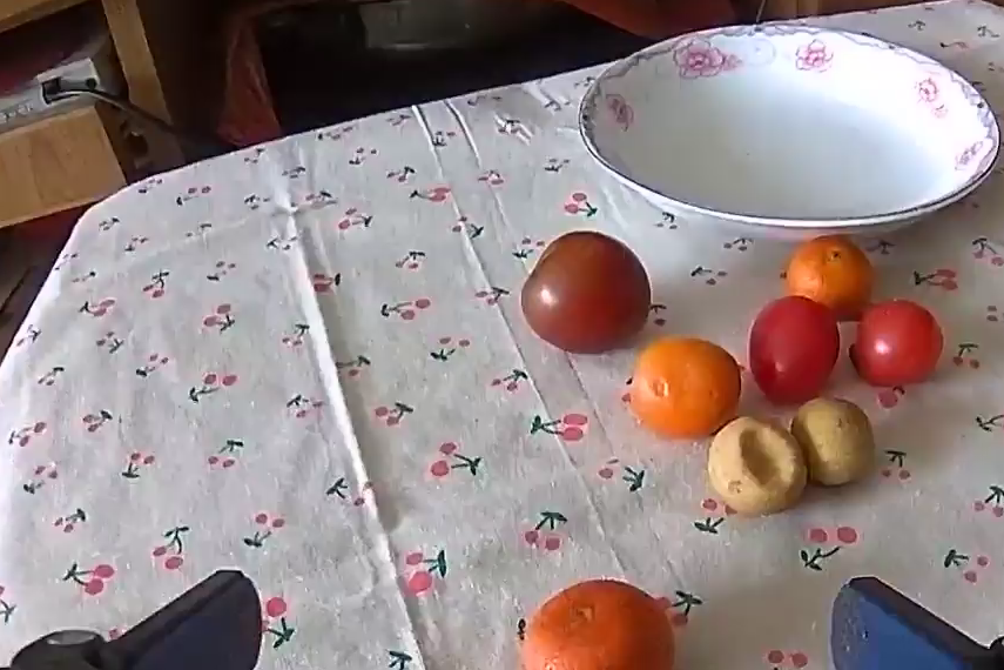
<question>Does the dark tomato at [584, 293] fall short of being as close to the camera as the lone mandarin at [598, 651]?
1) no
2) yes</question>
<answer>2</answer>
<question>In a depth image where larger numbers mean farther from the camera, which would have the smaller value, the lone mandarin at [598, 651] or the dark tomato at [584, 293]?
1) the lone mandarin
2) the dark tomato</question>
<answer>1</answer>
<question>If the gripper is at the image centre, which way, left or right, must it move in the image to reach the white bowl at [786, 134]?
1) right
2) left</question>
<answer>1</answer>
